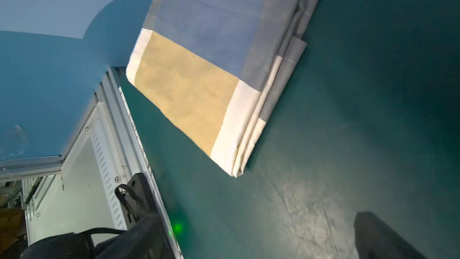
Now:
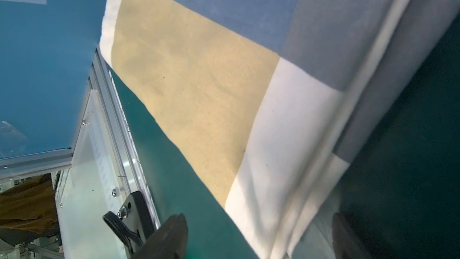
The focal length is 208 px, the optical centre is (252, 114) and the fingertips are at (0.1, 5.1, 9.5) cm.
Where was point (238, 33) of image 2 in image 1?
[221, 68]
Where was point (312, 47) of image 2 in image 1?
[251, 75]
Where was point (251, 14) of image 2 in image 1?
[227, 60]
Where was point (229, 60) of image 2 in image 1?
[216, 80]
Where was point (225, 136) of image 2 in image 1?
[212, 117]
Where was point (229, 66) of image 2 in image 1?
[216, 83]
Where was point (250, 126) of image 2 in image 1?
[225, 110]
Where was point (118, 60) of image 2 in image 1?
[141, 79]
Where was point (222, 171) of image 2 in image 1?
[210, 135]
